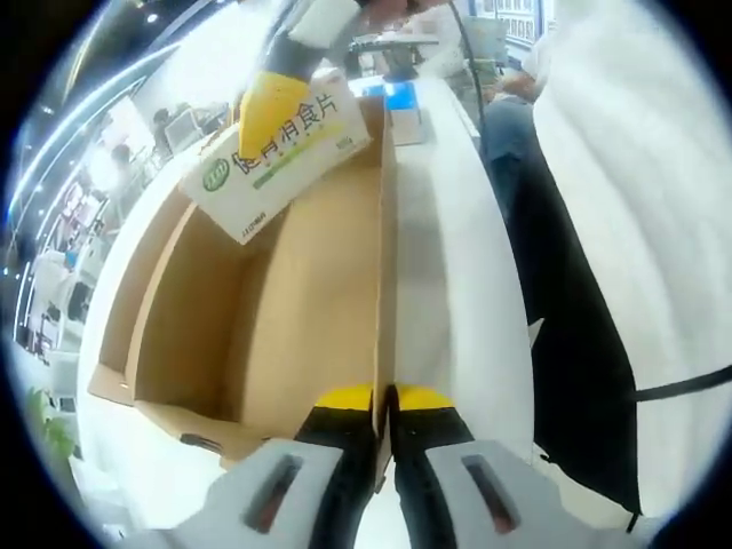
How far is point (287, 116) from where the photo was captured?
0.314 ft

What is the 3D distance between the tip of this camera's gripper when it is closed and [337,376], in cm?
4.5

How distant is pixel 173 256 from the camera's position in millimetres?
126

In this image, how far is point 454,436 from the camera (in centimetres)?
6.1

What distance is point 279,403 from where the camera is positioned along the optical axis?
0.153 meters

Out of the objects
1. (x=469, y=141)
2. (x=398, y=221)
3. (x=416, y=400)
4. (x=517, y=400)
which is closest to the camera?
(x=416, y=400)

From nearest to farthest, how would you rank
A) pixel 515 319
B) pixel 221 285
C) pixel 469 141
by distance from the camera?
pixel 515 319 → pixel 221 285 → pixel 469 141

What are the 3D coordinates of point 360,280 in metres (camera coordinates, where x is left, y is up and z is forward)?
(0.014, -0.002, 0.191)

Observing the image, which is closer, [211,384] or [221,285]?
[211,384]

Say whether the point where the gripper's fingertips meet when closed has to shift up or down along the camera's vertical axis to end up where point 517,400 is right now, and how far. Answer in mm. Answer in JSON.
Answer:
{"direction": "down", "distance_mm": 33}

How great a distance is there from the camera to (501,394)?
0.135 meters

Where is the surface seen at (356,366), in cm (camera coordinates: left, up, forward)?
(1.6, -6.1, 15.9)

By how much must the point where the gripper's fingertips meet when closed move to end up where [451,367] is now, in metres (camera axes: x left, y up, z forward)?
(-0.052, -0.010, 0.028)

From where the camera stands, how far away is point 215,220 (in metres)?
0.115

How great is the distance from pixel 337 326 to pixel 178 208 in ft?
0.948

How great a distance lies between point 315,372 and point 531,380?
6.10 inches

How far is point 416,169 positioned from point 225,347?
0.266 metres

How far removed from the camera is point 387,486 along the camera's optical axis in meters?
0.117

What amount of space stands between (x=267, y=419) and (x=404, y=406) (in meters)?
0.128

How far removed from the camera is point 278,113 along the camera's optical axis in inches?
3.53

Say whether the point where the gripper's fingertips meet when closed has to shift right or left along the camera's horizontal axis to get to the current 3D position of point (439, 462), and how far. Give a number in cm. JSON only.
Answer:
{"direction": "right", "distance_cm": 1.9}

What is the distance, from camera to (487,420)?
129 mm

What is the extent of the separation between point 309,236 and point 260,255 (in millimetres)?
57

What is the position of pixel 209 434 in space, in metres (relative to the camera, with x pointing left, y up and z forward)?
(0.085, -0.078, 0.080)

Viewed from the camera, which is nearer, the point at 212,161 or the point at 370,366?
the point at 212,161

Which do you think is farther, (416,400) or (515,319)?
(515,319)

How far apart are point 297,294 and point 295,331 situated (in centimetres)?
3.2
